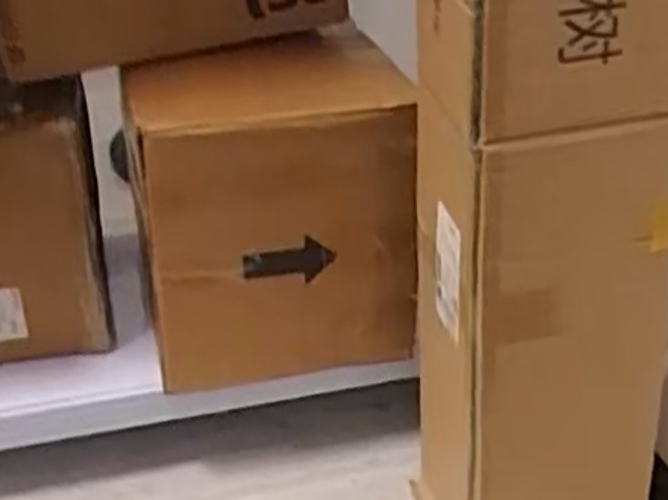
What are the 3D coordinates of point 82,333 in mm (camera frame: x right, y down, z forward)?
(-305, 102, 1208)

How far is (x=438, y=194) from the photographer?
36.08 inches

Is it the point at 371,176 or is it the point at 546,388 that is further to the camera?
the point at 371,176

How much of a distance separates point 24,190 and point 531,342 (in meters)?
0.594

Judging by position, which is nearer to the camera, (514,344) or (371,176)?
(514,344)

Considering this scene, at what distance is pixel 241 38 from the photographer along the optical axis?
1.162m

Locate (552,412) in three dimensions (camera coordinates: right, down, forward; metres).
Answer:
(0.211, 0.158, 0.945)

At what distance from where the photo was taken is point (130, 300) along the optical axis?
1658mm

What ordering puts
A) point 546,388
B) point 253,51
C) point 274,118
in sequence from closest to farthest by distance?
point 546,388, point 274,118, point 253,51

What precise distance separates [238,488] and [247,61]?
519mm

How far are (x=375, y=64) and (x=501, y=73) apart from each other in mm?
315

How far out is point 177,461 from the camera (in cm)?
126.7

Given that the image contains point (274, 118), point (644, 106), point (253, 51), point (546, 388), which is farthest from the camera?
point (253, 51)

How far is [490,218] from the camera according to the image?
83.1 cm

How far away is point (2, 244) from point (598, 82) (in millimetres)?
696

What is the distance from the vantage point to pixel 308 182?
3.440 feet

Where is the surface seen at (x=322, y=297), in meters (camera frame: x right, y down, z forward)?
(-0.014, 0.055, 1.135)

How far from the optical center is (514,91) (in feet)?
2.808

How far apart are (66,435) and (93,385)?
65 millimetres

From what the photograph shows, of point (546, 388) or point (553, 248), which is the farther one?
point (546, 388)

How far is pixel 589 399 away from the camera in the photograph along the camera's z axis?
947 mm

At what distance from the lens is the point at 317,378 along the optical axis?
3.914 ft

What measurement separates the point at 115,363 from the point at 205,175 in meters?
0.302
